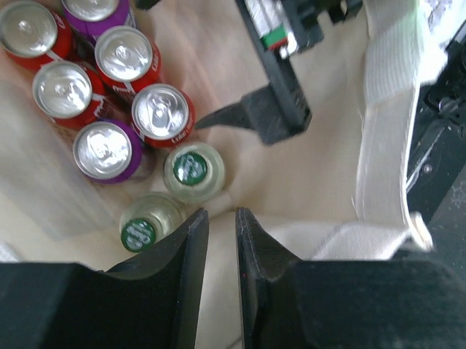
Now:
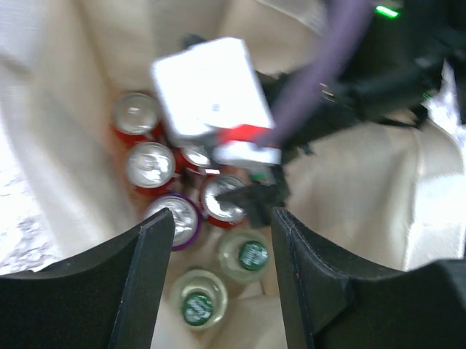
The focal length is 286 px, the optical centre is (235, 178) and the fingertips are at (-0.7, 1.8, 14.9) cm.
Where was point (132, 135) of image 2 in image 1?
[33, 58]
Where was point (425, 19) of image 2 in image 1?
out of view
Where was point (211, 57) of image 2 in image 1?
out of view
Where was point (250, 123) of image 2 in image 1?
out of view
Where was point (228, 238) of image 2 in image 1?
[171, 157]
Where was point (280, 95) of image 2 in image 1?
out of view
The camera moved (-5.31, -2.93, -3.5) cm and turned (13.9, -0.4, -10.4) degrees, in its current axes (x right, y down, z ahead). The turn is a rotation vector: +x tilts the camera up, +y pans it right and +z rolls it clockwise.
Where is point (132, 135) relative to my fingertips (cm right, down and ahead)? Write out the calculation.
Match in image 1: (33, 58)
Lens distortion: small
Without the rotation = (33, 58) rotated by (-13.9, 0.4, 10.4) degrees = (69, 103)
Disparity in x = 69 - 132 = -63 px
Pixels from centre = 69 - 235 = -166 px
Depth = (focal length * move right - pixels from centre * move ahead) / disparity = (286 * (-5.31) - (-166) * (-3.5)) / (-63) = (-1518.66 - 581) / (-63) = -2099.66 / (-63) = 33.3 cm
Right of the camera = (x - centre x) * depth / focal length = (132 - 235) * 33.3 / 286 = -12.0 cm
Down from the camera = (y - centre y) * depth / focal length = (135 - 178) * 33.3 / 286 = -5.0 cm
Offset = (right, down, depth) - fingertips = (-12.0, -5.0, 33.3) - (-0.7, 1.8, 14.9) = (-11.3, -6.8, 18.4) cm
Between the fingers? no
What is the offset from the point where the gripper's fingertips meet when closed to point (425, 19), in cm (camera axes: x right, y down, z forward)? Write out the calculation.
Match in image 1: out of view, so can't triangulate
Estimated depth: about 13.2 cm
Right of the camera = (x - centre x) * depth / focal length = (425 - 235) * 13.2 / 286 = 8.8 cm
Down from the camera = (y - centre y) * depth / focal length = (19 - 178) * 13.2 / 286 = -7.3 cm
Offset = (right, down, depth) - fingertips = (8.8, -7.3, 13.2) - (-0.7, 1.8, 14.9) = (9.5, -9.1, -1.7) cm
Between the fingers? no
